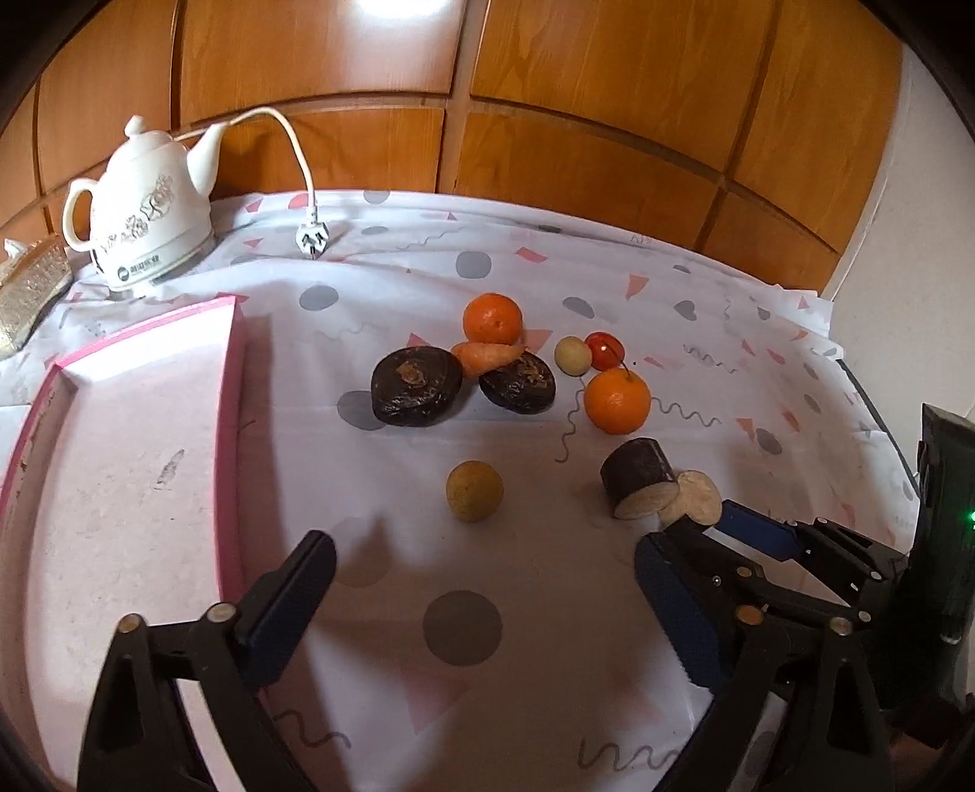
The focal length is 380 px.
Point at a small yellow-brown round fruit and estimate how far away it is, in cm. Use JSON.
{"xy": [475, 488], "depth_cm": 15.3}
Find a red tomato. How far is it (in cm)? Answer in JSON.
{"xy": [607, 350], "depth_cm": 24.8}
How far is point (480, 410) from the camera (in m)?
0.208
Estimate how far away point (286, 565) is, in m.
0.084
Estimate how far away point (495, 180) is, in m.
0.391
